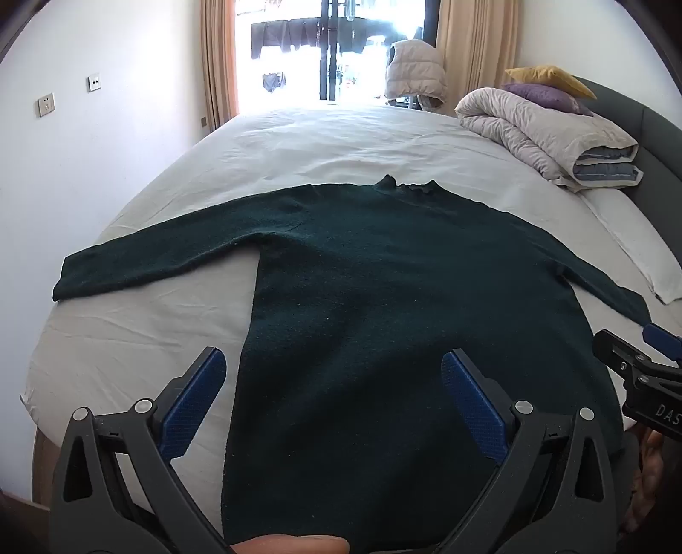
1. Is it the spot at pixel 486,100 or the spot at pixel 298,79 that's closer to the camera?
spot at pixel 486,100
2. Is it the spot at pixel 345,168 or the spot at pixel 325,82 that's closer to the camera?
spot at pixel 345,168
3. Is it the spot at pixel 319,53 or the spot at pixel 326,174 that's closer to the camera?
spot at pixel 326,174
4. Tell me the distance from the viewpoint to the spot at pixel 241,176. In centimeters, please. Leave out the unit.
59.3
